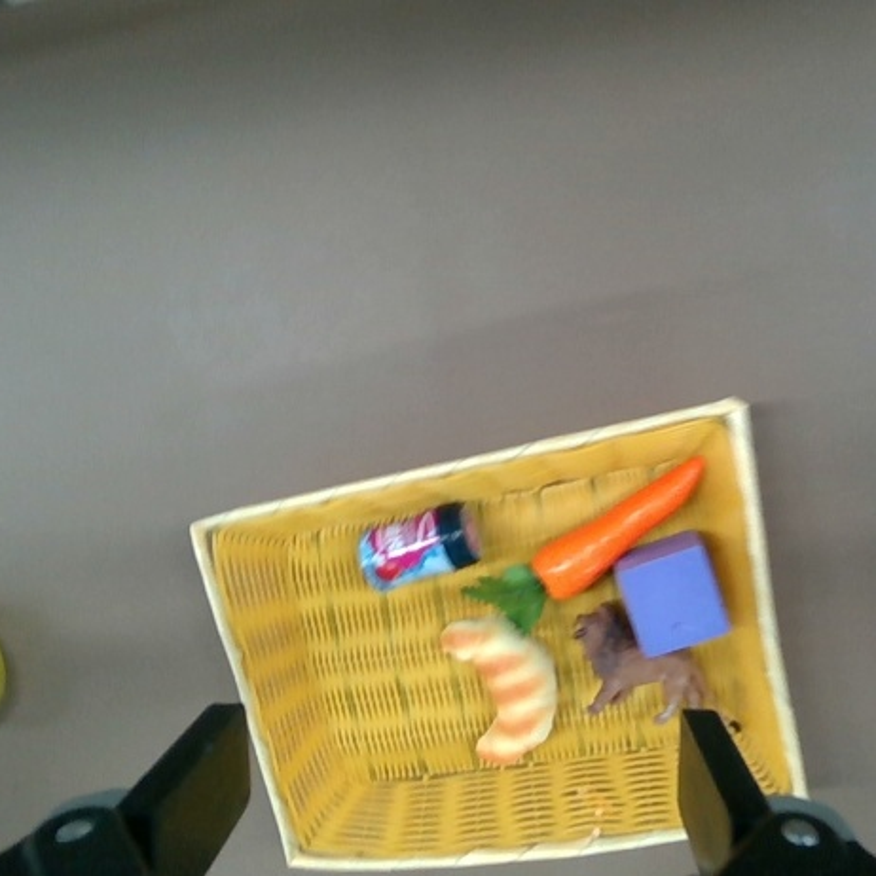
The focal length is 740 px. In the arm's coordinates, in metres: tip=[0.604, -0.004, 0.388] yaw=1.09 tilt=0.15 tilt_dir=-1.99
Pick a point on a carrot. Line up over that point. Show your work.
Carrot: pixel (577, 558)
Where the gripper would land: (575, 477)
Gap right in the picture ≈ 0.003 m
Gap up in the picture ≈ -0.054 m
Picture right, in the arm's axes = (cos(yaw), sin(yaw)) = (cos(1.09), sin(1.09)) = (0.462, 0.887)
Picture up, in the arm's axes = (-sin(yaw), cos(yaw)) = (-0.887, 0.462)
Move = gap right × picture right + gap up × picture up = 0.003 × (0.462, 0.887) + (-0.054) × (-0.887, 0.462) = (0.049, -0.022) m
New position = tip + move = (0.604, -0.004) + (0.049, -0.022) = (0.653, -0.026) m
Length of the move = √(0.049² + (-0.022)²) = 0.054 m
Already lined up (within 0.02 m)? 0.054 ≥ 0.02, so no
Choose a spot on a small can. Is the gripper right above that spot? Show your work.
Small can: pixel (437, 541)
Where the gripper would land: (575, 477)
Gap right in the picture ≈ -0.094 m
Gap up in the picture ≈ -0.041 m
Picture right, in the arm's axes = (cos(yaw), sin(yaw)) = (cos(1.09), sin(1.09)) = (0.462, 0.887)
Picture up, in the arm's axes = (-sin(yaw), cos(yaw)) = (-0.887, 0.462)
Move = gap right × picture right + gap up × picture up = -0.094 × (0.462, 0.887) + (-0.041) × (-0.887, 0.462) = (-0.007, -0.102) m
New position = tip + move = (0.604, -0.004) + (-0.007, -0.102) = (0.597, -0.106) m
Length of the move = √((-0.007)² + (-0.102)²) = 0.102 m
Lined up (within 0.02 m)? 0.102 ≥ 0.02, so no
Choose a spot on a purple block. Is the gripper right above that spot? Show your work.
Purple block: pixel (664, 577)
Where the gripper would land: (575, 477)
Gap right in the picture ≈ 0.061 m
Gap up in the picture ≈ -0.059 m
Picture right, in the arm's axes = (cos(yaw), sin(yaw)) = (cos(1.09), sin(1.09)) = (0.462, 0.887)
Picture up, in the arm's axes = (-sin(yaw), cos(yaw)) = (-0.887, 0.462)
Move = gap right × picture right + gap up × picture up = 0.061 × (0.462, 0.887) + (-0.059) × (-0.887, 0.462) = (0.081, 0.027) m
New position = tip + move = (0.604, -0.004) + (0.081, 0.027) = (0.685, 0.023) m
Length of the move = √(0.081² + 0.027²) = 0.085 m
Lined up (within 0.02 m)? 0.085 ≥ 0.02, so no
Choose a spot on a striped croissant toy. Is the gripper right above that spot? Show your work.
Striped croissant toy: pixel (512, 664)
Where the gripper would land: (575, 477)
Gap right in the picture ≈ -0.044 m
Gap up in the picture ≈ -0.134 m
Picture right, in the arm's axes = (cos(yaw), sin(yaw)) = (cos(1.09), sin(1.09)) = (0.462, 0.887)
Picture up, in the arm's axes = (-sin(yaw), cos(yaw)) = (-0.887, 0.462)
Move = gap right × picture right + gap up × picture up = -0.044 × (0.462, 0.887) + (-0.134) × (-0.887, 0.462) = (0.099, -0.101) m
New position = tip + move = (0.604, -0.004) + (0.099, -0.101) = (0.703, -0.105) m
Length of the move = √(0.099² + (-0.101)²) = 0.141 m
Lined up (within 0.02 m)? 0.141 ≥ 0.02, so no
